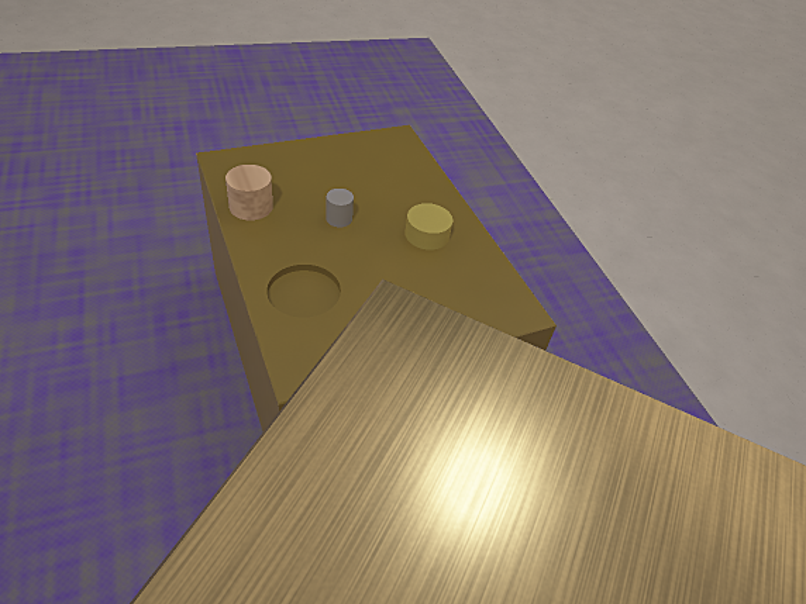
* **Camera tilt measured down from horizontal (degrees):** 47
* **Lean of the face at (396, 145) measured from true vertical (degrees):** 90
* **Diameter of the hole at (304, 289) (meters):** 0.027
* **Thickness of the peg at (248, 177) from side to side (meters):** 0.017
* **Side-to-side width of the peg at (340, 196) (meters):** 0.011
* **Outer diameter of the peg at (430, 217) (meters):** 0.018
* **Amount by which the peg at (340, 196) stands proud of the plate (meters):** 0.011
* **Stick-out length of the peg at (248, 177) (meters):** 0.015
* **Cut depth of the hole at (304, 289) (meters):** 0.003
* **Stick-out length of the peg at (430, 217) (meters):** 0.009
